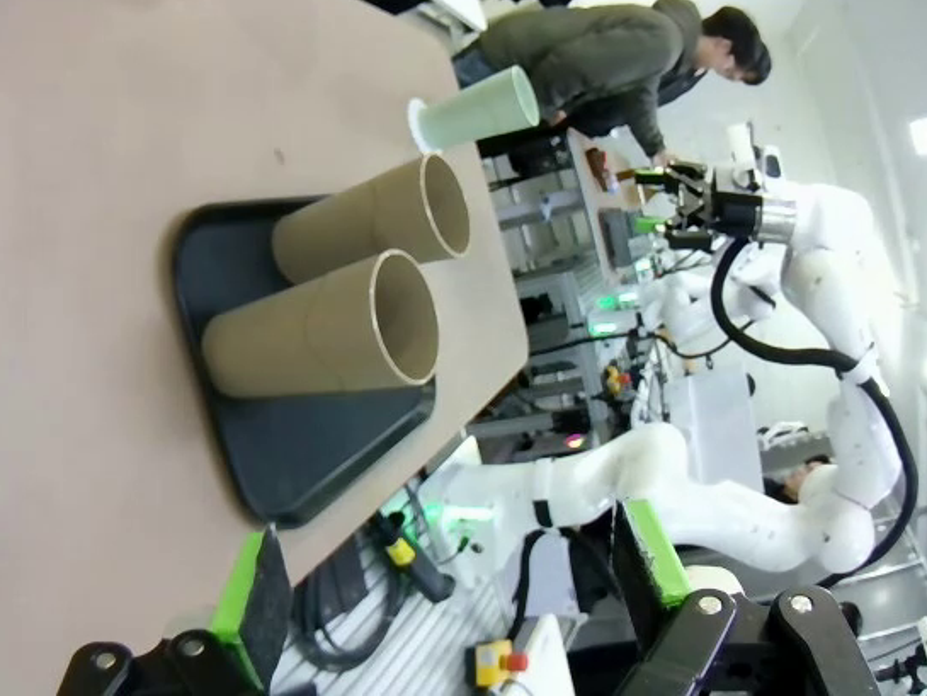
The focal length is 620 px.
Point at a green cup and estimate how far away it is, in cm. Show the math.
Location: (494, 108)
Opposite edges: (464, 88), (481, 138)
Size in pixels = sqrt((481 - 464)^2 + (138 - 88)^2) = 53 px
Physical size ≈ 6.9 cm
Depth = focal length * physical size / size in pixels = 620 * 6.9 / 53 = 80.7 cm
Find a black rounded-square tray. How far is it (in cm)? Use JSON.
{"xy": [293, 453], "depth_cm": 46.3}
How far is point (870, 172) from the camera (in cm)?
335.1
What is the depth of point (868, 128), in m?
3.261
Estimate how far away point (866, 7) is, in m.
2.892
